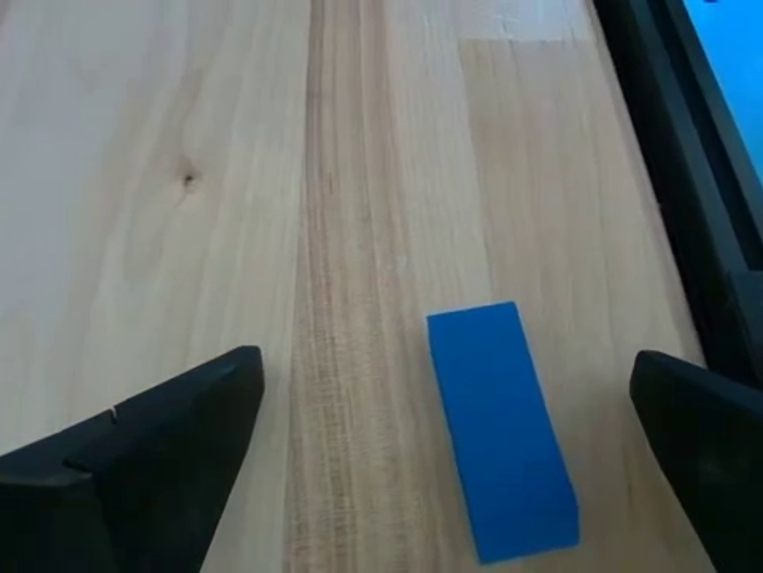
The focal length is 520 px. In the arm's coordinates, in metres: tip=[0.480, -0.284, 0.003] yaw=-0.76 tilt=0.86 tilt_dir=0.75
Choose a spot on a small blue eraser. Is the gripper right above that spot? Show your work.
Small blue eraser: at (514, 478)
Where the gripper would land: (444, 382)
Offset right in the picture ≈ 0.013 m
Offset up in the picture ≈ -0.019 m
Picture right, in the arm's axes = (cos(yaw), sin(yaw)) = (cos(-0.76), sin(-0.76)) = (0.725, -0.689)
Picture up, in the arm's axes = (-sin(yaw), cos(yaw)) = (0.689, 0.725)
Move = offset right × picture right + offset up × picture up = 0.013 × (0.725, -0.689) + (-0.019) × (0.689, 0.725) = (-0.004, -0.023) m
Target = tip + move = (0.480, -0.284) + (-0.004, -0.023) = (0.476, -0.307) m
Length of the move = √((-0.004)² + (-0.023)²) = 0.023 m
Lined up (within 0.02 m)? 0.023 ≥ 0.02, so no
